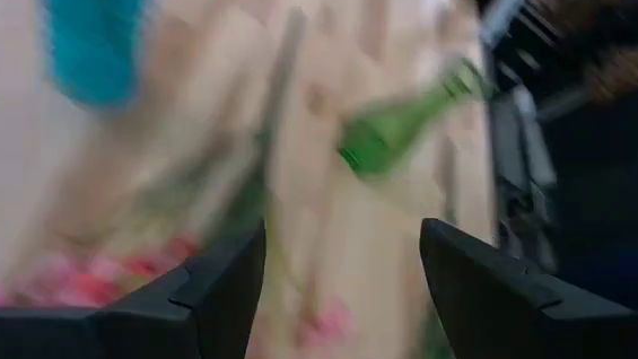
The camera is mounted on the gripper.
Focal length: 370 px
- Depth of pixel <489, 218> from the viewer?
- approximately 42.3 cm
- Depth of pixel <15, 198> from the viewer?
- approximately 20.0 cm
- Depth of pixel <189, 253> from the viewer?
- approximately 24.0 cm
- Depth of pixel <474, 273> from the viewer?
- approximately 7.8 cm
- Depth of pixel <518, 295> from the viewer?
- approximately 6.4 cm
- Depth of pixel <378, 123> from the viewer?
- approximately 31.1 cm
